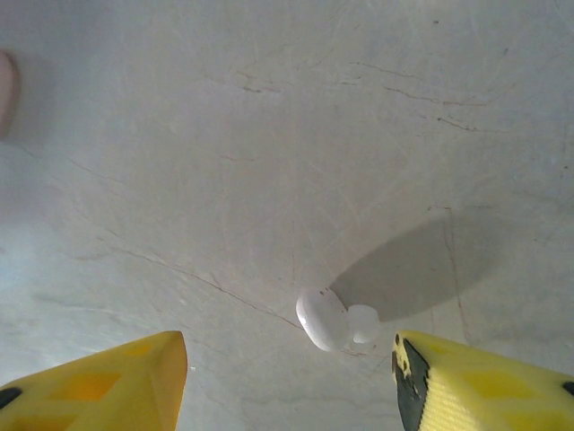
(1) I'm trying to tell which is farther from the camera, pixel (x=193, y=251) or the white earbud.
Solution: pixel (x=193, y=251)
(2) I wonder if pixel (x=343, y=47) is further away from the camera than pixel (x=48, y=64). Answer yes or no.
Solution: No
